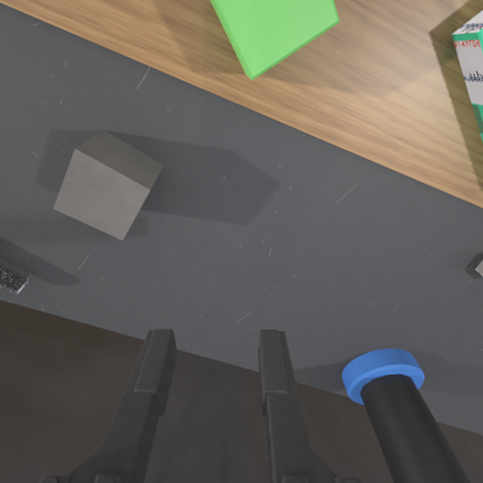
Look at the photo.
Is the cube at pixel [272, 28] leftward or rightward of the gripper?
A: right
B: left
A

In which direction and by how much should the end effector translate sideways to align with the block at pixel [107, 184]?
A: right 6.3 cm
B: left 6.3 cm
B

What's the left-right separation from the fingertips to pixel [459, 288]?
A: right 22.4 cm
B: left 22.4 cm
A

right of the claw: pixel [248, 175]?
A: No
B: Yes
B

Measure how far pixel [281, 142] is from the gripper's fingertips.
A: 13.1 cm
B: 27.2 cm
A

